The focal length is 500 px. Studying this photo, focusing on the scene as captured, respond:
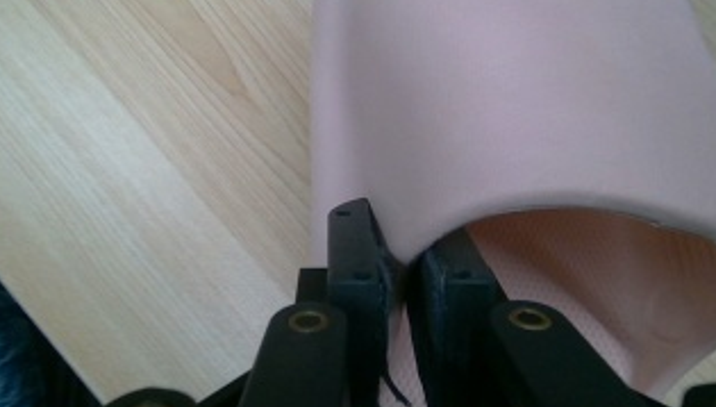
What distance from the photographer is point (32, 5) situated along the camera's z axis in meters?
0.196

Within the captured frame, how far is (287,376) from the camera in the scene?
0.059m

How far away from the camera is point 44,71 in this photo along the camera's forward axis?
19.4cm

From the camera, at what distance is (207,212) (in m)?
0.189

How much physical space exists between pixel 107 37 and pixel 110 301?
104mm

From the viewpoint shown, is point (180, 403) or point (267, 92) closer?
point (180, 403)

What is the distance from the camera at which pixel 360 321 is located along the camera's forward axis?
2.92 inches

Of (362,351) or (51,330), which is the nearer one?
(362,351)

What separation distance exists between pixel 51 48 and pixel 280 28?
0.094 metres

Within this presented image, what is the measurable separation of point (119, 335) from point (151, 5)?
130 mm

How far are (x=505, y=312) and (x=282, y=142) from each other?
0.135 m

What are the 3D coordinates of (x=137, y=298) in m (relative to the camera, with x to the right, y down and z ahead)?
(-0.085, 0.037, 0.189)

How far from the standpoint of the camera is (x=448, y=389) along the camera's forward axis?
7.5 centimetres

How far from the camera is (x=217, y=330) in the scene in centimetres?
18.7

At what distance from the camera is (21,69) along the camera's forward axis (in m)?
0.195

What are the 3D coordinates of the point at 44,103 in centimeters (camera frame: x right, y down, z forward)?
(-12.6, -4.0, 19.4)

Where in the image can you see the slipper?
(514, 78)
